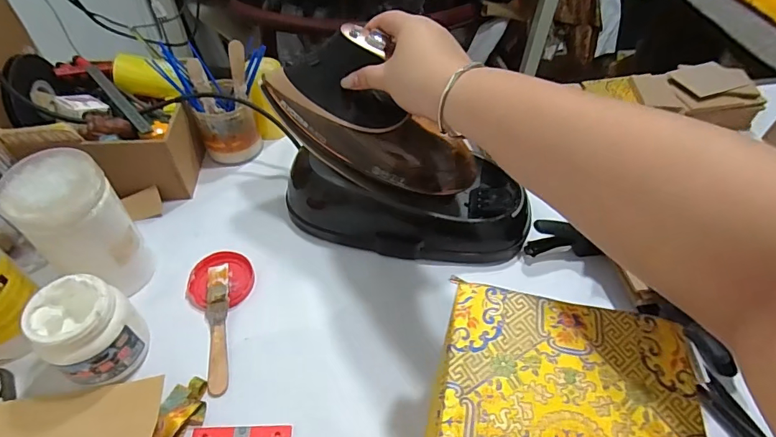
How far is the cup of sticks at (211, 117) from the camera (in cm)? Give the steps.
Edge pixels: (231, 42), (259, 153)
Real size across the view ≈ 16.0 cm
Size in pixels = √((259 - 231)² + (153 - 42)²) = 114 px
Focal length ≈ 440 px
Distance from the camera = focal length × real size / size in pixels = 440 × 16.0 / 114 = 61.8 cm
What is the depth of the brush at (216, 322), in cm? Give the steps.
Edge pixels: (216, 266), (216, 397)
Real size across the view ≈ 13.7 cm
Size in pixels = 397 - 266 = 131 px
Distance from the camera = focal length × real size / size in pixels = 440 × 13.7 / 131 = 46.0 cm
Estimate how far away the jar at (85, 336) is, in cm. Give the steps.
Edge pixels: (36, 292), (139, 366)
Real size across the view ≈ 11.9 cm
Size in pixels = √((139 - 36)² + (366 - 292)²) = 127 px
Distance from the camera = focal length × real size / size in pixels = 440 × 11.9 / 127 = 41.2 cm
